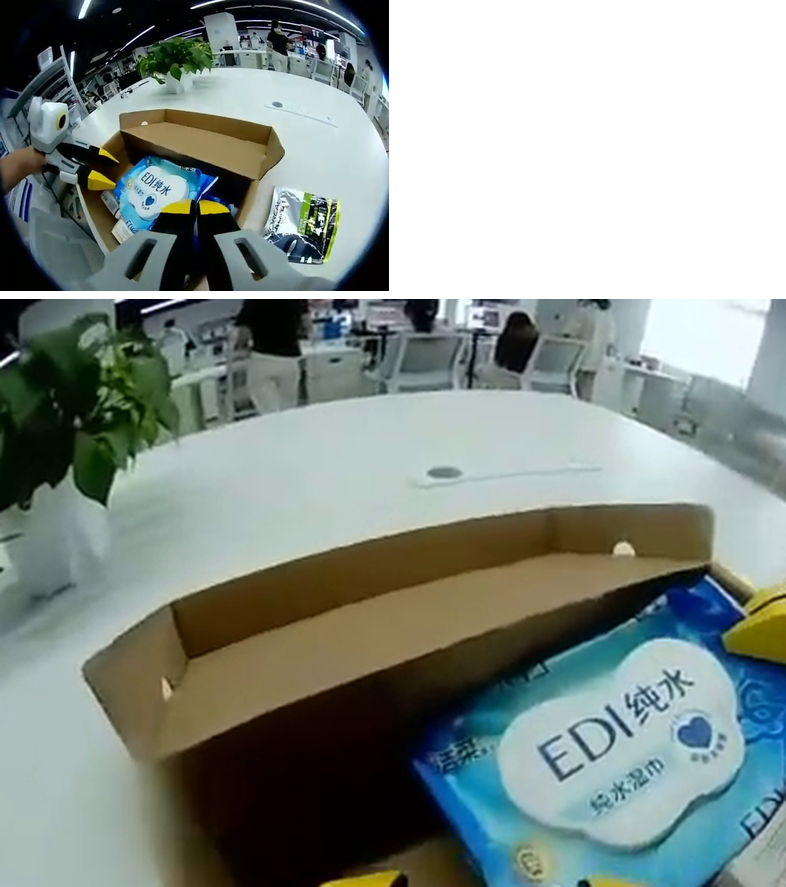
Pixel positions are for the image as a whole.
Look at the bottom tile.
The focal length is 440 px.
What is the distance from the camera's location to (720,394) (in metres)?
3.005

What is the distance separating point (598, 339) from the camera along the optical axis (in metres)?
2.673

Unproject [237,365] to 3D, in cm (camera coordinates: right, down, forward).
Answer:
(-108.3, -150.5, 242.4)

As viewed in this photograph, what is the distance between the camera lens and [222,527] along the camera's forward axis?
45.2 centimetres

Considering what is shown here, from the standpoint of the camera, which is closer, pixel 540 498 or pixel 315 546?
pixel 315 546

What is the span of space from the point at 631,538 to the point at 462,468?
313mm

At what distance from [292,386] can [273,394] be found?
0.405ft

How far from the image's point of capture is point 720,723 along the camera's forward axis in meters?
0.130

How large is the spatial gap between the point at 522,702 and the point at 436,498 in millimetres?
339

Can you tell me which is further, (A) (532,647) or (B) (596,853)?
(A) (532,647)

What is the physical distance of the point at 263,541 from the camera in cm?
41.2

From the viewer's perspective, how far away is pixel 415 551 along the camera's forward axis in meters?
0.306

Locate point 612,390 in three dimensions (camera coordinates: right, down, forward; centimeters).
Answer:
(183.7, -197.7, 330.3)

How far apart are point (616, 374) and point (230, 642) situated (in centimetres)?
415.0

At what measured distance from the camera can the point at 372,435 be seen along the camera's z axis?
691 millimetres

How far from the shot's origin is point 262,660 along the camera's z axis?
0.203m

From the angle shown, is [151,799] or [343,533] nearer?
[151,799]
